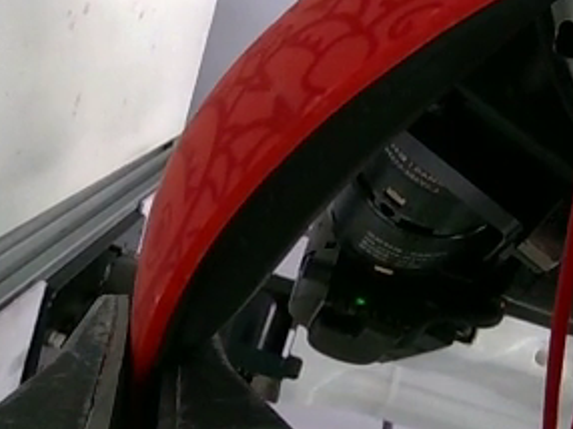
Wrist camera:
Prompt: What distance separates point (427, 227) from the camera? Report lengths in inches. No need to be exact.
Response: Looks like 11 in.

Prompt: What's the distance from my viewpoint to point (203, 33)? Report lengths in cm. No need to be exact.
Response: Somewhere near 68 cm.

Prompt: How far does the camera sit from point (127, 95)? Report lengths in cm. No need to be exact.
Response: Maybe 50 cm.

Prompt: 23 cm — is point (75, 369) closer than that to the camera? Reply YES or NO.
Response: YES

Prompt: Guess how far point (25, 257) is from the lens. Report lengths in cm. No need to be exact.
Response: Point (25, 257) sits about 39 cm away.

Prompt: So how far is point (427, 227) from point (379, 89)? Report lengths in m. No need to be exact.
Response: 0.19 m

